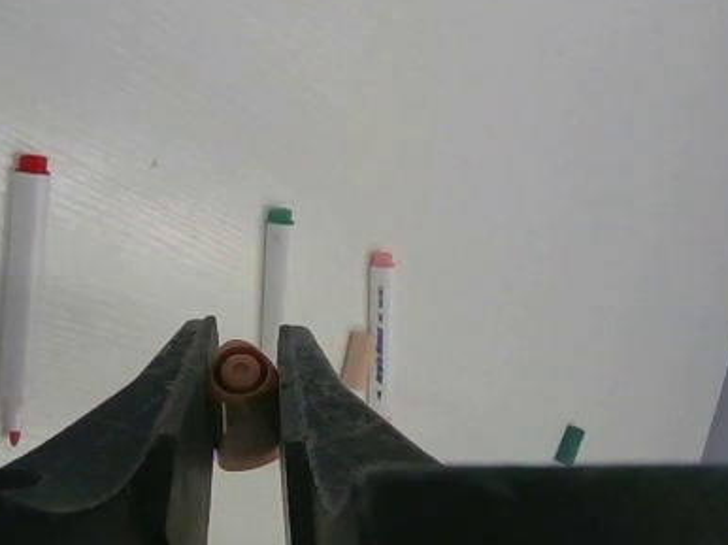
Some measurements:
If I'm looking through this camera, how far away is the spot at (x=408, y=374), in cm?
Roughly 44.0 cm

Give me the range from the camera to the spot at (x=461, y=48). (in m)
Roughly 0.426 m

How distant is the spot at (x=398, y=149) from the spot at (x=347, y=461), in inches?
Roughly 13.2 in

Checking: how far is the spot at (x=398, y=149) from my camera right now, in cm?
Roughly 40.3 cm

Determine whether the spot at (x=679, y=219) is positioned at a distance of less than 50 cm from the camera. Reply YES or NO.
NO

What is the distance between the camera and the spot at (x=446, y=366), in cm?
Roughly 46.4 cm

